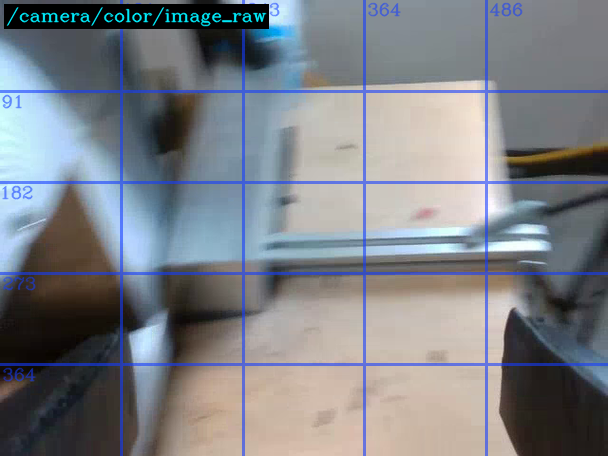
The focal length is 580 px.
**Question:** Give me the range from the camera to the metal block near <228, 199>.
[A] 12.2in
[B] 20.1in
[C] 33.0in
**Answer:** [B]

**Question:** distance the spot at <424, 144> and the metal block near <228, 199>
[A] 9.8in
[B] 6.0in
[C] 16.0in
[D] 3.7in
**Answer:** [A]

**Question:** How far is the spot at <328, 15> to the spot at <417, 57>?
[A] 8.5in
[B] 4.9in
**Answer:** [A]

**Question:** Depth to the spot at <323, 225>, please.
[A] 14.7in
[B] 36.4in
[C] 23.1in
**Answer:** [C]

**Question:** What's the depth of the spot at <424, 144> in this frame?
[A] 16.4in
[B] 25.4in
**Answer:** [B]

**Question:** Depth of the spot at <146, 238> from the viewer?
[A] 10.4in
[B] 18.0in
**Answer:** [B]

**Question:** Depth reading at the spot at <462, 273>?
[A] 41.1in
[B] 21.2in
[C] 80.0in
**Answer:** [B]

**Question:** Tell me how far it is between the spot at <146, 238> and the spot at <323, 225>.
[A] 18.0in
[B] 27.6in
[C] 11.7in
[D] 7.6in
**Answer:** [D]

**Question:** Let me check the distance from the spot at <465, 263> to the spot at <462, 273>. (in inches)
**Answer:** 0.4in

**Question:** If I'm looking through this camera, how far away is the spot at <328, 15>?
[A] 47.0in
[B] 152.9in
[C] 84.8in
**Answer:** [A]

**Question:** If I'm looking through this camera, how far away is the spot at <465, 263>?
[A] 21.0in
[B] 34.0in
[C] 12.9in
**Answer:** [A]

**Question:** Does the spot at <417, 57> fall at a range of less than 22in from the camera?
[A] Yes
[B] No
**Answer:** [B]

